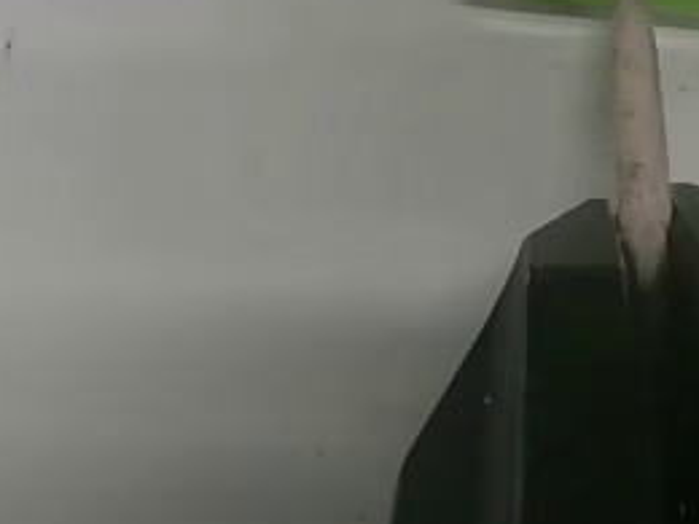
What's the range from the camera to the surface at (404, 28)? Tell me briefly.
About 11.3 cm from the camera.
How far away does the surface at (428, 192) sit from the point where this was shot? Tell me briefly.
10.8 cm from the camera.
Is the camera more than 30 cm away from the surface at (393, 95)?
No.
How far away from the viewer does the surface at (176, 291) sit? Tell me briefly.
Roughly 11.0 cm from the viewpoint.
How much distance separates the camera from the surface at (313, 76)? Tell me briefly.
Depth: 11.3 cm.
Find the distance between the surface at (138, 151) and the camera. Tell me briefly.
Around 11.5 cm.
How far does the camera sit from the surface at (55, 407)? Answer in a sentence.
The depth is 11.0 cm.
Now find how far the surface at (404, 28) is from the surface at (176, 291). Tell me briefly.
Straight line: 3.6 cm.
